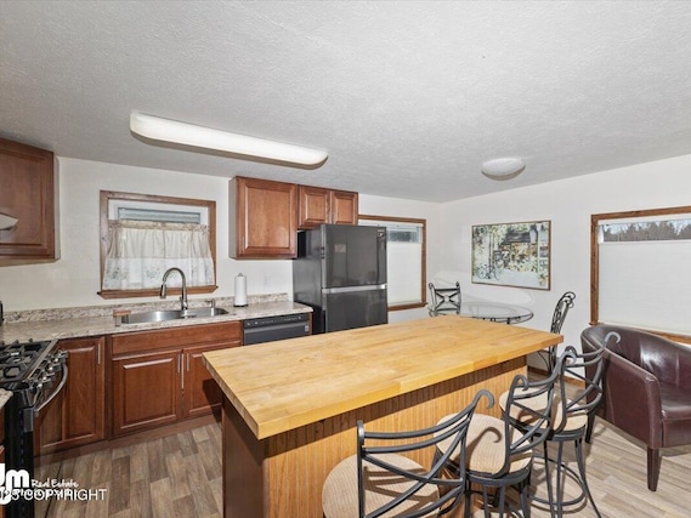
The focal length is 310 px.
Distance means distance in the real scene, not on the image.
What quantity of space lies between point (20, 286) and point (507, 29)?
382cm

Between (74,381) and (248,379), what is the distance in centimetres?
200

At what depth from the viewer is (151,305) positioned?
3.15m

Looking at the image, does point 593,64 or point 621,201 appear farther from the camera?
point 621,201

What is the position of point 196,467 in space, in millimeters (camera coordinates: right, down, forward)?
(-1073, 1517, 2326)

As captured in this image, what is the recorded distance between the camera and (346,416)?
1.33m

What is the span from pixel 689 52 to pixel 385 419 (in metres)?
2.10

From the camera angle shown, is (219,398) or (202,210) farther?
(202,210)

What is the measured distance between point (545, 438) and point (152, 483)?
2.45m

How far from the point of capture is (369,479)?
111cm

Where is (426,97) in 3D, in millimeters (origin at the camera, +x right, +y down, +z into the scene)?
(458, -896, 1706)

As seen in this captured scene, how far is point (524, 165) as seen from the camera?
9.57 ft

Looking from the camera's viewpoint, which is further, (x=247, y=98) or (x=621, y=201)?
(x=621, y=201)

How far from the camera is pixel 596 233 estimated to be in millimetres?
3237

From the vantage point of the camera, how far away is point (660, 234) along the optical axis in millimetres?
2823

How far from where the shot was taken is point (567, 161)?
2853mm

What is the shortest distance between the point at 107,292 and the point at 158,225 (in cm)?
76

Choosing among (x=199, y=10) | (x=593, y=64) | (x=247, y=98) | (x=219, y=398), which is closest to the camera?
(x=199, y=10)

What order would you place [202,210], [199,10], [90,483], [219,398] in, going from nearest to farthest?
[199,10] → [90,483] → [219,398] → [202,210]

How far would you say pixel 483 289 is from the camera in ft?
14.5

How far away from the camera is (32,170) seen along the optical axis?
2.48 metres

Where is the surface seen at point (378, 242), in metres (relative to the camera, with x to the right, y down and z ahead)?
(0.40, -0.20, 3.69)

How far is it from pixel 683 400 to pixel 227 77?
138 inches
